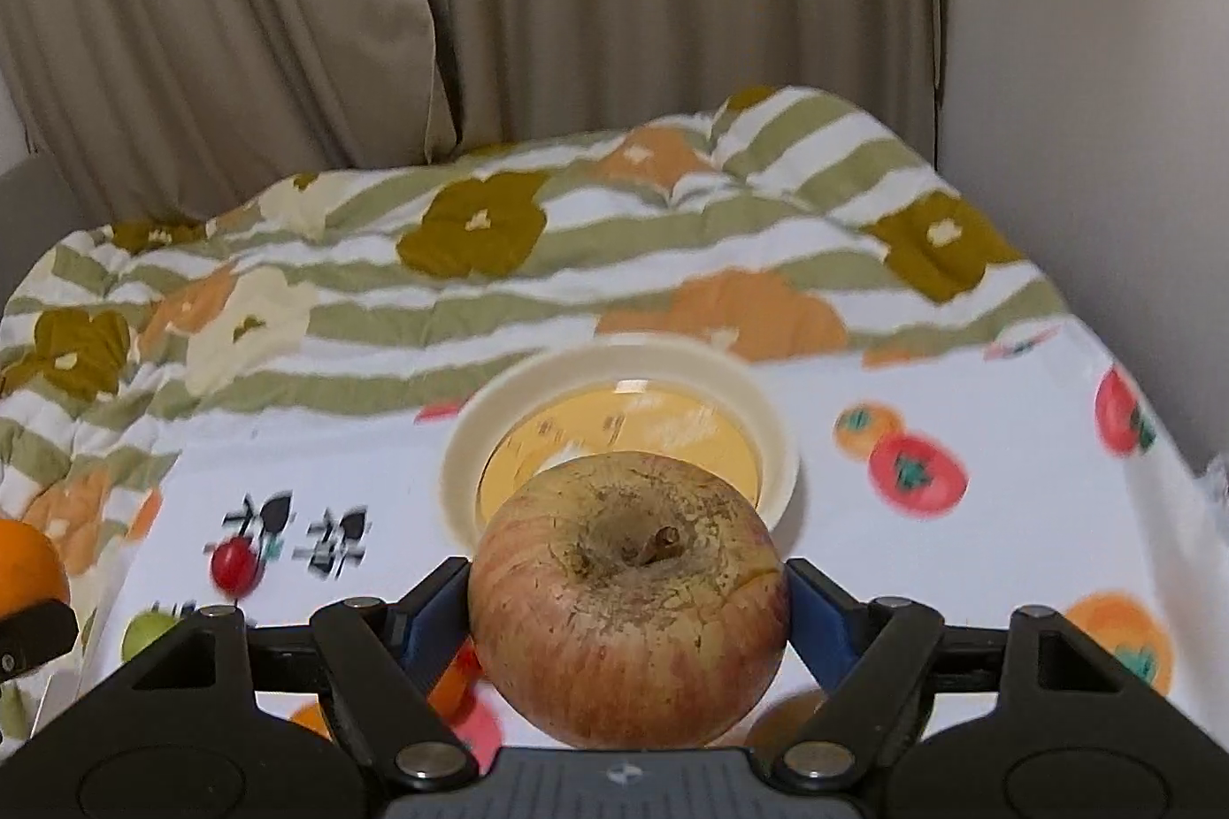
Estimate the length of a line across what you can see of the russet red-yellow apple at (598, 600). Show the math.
Actual size ≈ 5.9 cm
Opposite edges: (470, 600), (787, 600)
Size in pixels = 787 − 470 = 317 px
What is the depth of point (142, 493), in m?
0.718
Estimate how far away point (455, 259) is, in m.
0.954
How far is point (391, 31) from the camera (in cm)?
100.1
